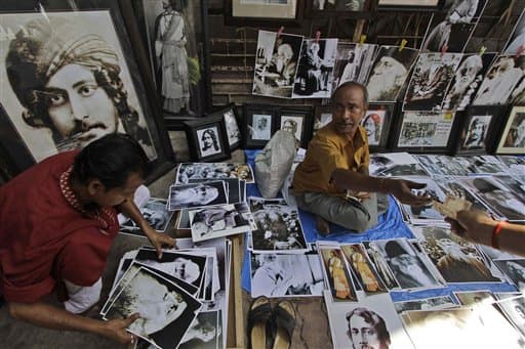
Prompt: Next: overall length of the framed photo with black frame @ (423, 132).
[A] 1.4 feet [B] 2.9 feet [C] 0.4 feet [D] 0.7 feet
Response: [A]

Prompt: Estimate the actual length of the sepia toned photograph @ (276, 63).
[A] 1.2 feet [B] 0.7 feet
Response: [A]

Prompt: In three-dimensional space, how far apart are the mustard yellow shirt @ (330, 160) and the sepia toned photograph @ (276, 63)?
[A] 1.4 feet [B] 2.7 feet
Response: [B]

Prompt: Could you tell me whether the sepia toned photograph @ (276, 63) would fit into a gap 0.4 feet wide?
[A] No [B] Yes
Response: [A]

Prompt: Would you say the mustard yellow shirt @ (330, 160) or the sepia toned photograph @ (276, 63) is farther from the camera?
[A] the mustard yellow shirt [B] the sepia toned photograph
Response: [B]

